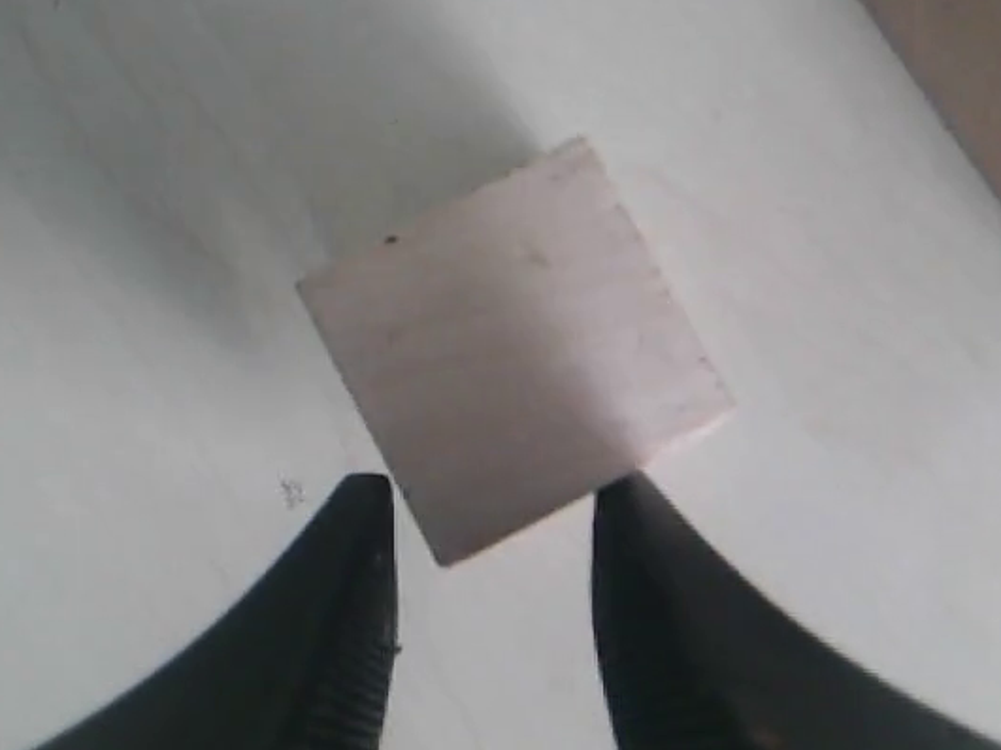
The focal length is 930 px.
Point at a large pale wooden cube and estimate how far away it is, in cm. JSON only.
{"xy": [517, 355], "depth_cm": 11.3}
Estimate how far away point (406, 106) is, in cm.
15.8
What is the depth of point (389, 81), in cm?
15.8
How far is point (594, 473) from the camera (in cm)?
11.1
